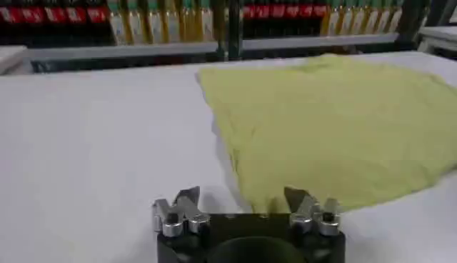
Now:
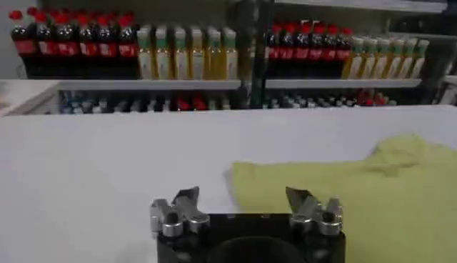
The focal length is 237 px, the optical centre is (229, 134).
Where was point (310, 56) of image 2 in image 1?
[287, 13]
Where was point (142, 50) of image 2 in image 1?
[113, 14]
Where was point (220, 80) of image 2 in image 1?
[196, 43]
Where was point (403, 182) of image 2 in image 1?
[351, 113]
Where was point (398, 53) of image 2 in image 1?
[375, 7]
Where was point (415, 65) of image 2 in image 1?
[393, 18]
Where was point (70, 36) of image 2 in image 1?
[34, 1]
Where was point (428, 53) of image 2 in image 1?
[405, 6]
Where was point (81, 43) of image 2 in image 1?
[47, 9]
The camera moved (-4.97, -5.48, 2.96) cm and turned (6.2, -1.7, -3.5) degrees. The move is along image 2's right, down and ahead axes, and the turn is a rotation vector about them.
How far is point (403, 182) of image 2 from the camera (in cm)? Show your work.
Match in image 1: (351, 113)
Lens distortion: small
Without the rotation = (351, 113) rotated by (-6.2, 1.7, 3.5) degrees = (360, 146)
Shift in x = 360 - 403 = -43 px
Pixels from centre = 360 - 229 = 131 px
Depth = (focal length * move right - pixels from centre * move ahead) / shift = (237 * (-4.97) - 131 * 2.96) / (-43) = (-1177.89 - 387.76) / (-43) = -1565.65 / (-43) = 36.4 cm
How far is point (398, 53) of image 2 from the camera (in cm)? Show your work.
Match in image 1: (375, 7)
Lens distortion: small
Without the rotation = (375, 7) rotated by (-6.2, 1.7, 3.5) degrees = (384, 45)
Shift in x = 384 - 398 = -14 px
Pixels from centre = 384 - 229 = 155 px
Depth = (focal length * move right - pixels from centre * move ahead) / shift = (237 * (-4.97) - 155 * 2.96) / (-14) = (-1177.89 - 458.8) / (-14) = -1636.69 / (-14) = 116.9 cm
